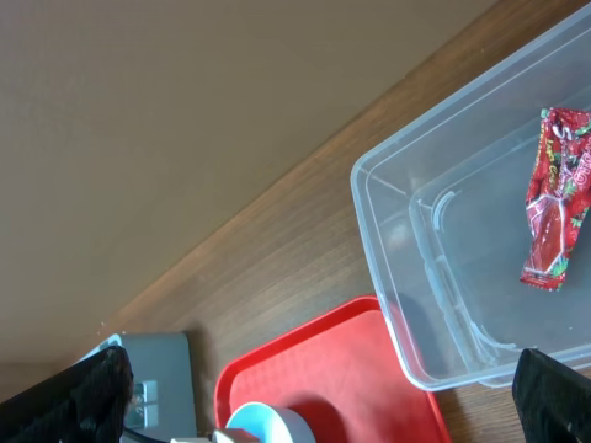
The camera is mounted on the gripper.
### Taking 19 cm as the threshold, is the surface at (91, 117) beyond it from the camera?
yes

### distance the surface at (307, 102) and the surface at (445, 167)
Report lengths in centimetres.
about 17.5 cm

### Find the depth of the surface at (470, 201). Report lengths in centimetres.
about 35.3 cm

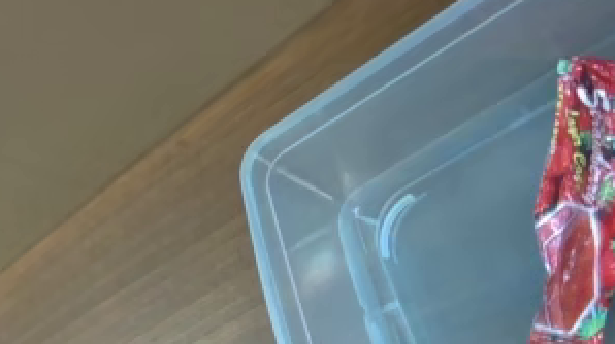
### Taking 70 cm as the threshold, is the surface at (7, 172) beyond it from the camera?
no

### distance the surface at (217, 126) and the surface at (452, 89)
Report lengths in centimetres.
about 20.3 cm

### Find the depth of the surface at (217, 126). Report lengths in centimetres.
about 49.7 cm

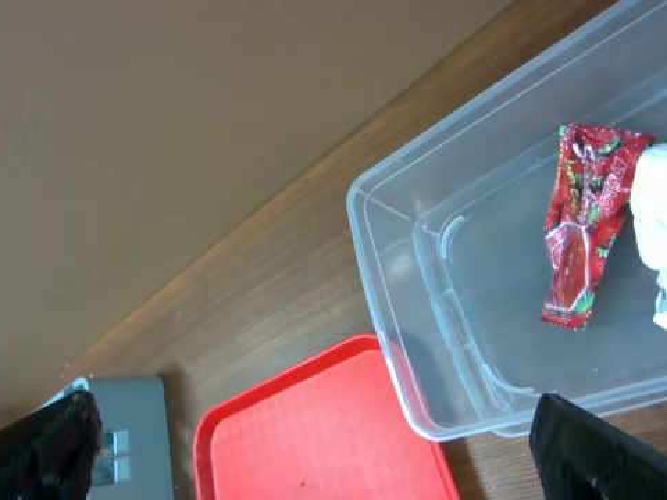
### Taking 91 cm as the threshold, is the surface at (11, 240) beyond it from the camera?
no

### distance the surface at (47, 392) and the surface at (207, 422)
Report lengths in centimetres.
about 54.3 cm

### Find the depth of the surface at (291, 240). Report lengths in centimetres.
about 50.9 cm

